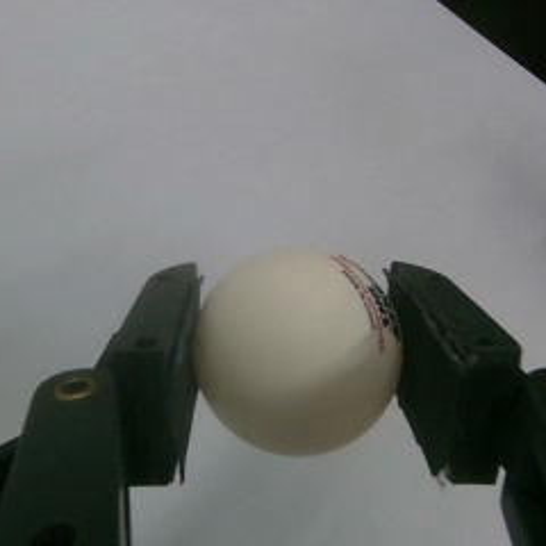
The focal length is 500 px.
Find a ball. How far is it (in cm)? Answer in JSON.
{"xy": [296, 351], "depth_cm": 7.0}
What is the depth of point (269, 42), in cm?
36.5
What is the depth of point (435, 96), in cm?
40.0
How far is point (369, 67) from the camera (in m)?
0.391
